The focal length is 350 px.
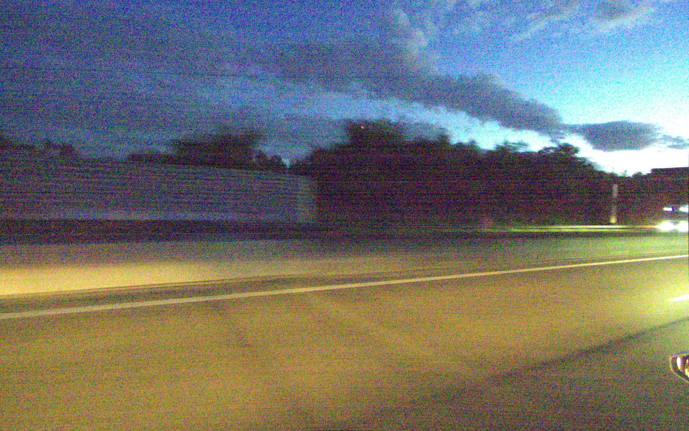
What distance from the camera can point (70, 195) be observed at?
21.5m

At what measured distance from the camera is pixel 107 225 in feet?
73.0

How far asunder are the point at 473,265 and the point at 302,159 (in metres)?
38.1

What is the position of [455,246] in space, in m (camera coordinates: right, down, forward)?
(3.39, 0.86, 11.00)

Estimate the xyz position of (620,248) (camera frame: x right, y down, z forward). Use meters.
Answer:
(12.79, 1.34, 16.51)

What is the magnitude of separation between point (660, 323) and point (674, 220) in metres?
66.1

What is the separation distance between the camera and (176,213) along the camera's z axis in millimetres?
24282

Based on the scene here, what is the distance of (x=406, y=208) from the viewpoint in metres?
40.3

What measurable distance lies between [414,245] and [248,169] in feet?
82.7

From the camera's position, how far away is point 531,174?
51.3m

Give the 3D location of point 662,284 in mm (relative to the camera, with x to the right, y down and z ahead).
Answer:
(7598, 1546, 8516)

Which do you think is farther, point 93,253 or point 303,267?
point 303,267

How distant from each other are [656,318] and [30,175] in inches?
1101

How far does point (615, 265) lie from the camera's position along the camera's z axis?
12216mm

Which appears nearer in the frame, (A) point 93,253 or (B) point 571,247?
(A) point 93,253

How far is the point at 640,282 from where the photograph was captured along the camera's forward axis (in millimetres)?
8728

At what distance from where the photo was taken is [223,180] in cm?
2586

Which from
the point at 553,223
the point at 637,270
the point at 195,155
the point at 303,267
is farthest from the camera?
the point at 553,223

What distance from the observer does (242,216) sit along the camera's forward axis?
26.5 m

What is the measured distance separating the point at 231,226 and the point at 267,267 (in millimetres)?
19456

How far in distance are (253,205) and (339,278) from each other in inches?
789

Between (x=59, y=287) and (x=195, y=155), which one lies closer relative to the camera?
(x=59, y=287)

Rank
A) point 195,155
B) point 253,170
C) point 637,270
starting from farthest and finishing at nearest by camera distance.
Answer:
point 195,155 > point 253,170 > point 637,270
